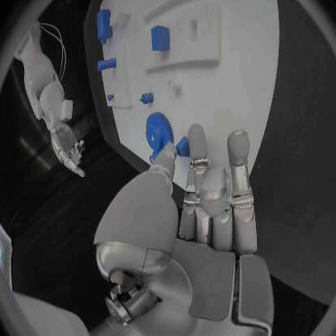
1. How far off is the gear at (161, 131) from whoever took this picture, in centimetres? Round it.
Roughly 17 cm.
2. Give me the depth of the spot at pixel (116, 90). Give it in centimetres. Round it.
23 cm, roughly.
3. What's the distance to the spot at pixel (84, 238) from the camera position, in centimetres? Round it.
62 cm, roughly.
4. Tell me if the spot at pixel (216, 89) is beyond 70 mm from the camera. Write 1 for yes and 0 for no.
1
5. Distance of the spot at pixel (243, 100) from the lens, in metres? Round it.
0.08 m from the camera.
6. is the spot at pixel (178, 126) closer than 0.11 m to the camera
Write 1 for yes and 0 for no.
0
